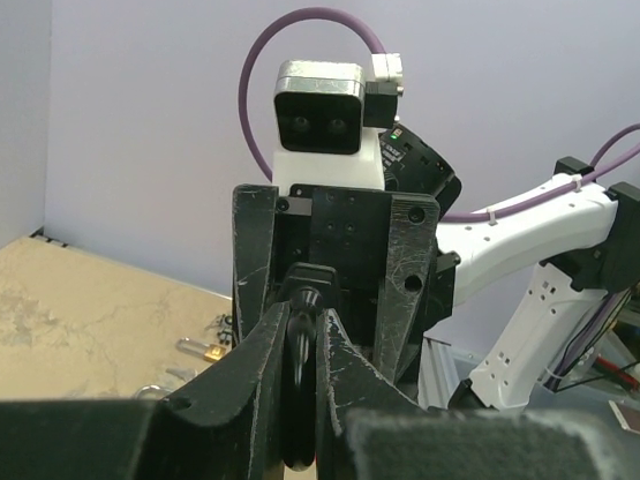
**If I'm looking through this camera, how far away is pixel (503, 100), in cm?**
Approximately 68.9cm.

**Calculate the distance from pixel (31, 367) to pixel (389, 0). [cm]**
Approximately 70.0cm.

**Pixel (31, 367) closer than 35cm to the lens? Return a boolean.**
False

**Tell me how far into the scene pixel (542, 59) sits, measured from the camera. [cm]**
Approximately 65.9cm.

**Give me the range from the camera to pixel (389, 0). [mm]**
Approximately 650mm.

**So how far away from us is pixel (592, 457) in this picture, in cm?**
Approximately 3.1cm.

